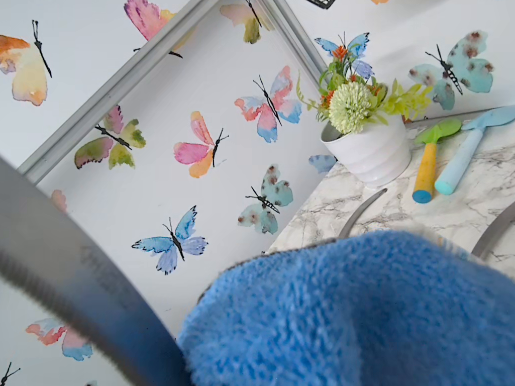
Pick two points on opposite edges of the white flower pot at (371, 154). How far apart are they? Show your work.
Real size ≈ 12.4 cm
Edges: (336, 158), (412, 150)
Apparent size = √((412 - 336)² + (158 - 150)²) = 76 px
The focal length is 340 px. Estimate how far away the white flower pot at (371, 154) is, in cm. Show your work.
Distance = focal length · real size / apparent size = 340 · 12.4 / 76 = 55.5 cm
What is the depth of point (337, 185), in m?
0.68
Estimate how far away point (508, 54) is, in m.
0.47
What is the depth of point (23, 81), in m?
0.55
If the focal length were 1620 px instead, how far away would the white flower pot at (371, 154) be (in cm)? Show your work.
Distance = focal length · real size / apparent size = 1620 · 12.4 / 76 = 264.3 cm
